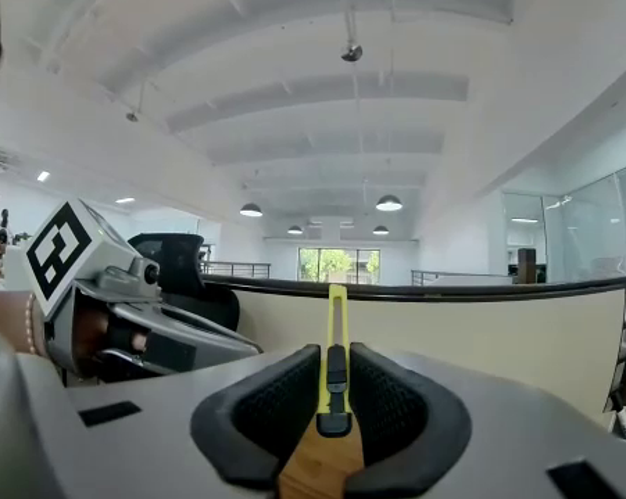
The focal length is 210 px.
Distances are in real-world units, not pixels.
**Question:** The point at (407, 215) from the point at (468, 221), distance?
**Answer:** The distance from the point at (407, 215) to the point at (468, 221) is 228 centimeters.

**Question:** Is distance camera to the point at (407, 215) smaller than 810 centimeters?
**Answer:** yes

**Question:** Find which of the point at (469, 218) and the point at (458, 82) lies farther from the camera.
**Answer:** Comparing the point at (458, 82) and the point at (469, 218), the more distant object is the point at (469, 218).

**Question:** Depth-wise, which is further back, the point at (324, 162) or the point at (483, 191)?
**Answer:** When the point at (324, 162) and the point at (483, 191) are compared by camera distance, the farther is the point at (324, 162).

**Question:** I want to know how far the point at (342, 90) is from the camera.
**Answer:** The point at (342, 90) sits 267 centimeters from the camera.

**Question:** Find the distance between the point at (324, 162) and the point at (469, 218).
**Answer:** Going straight from the point at (324, 162) to the point at (469, 218) covers 332 centimeters.

**Question:** Estimate how far from the lens the point at (468, 221) is.
**Answer:** The point at (468, 221) has a depth from the camera of 318 centimeters.

**Question:** What's the straight distance from the point at (483, 191) over to the point at (458, 82)?
**Answer:** Measured point to point, the point at (483, 191) and the point at (458, 82) are 167 centimeters apart.

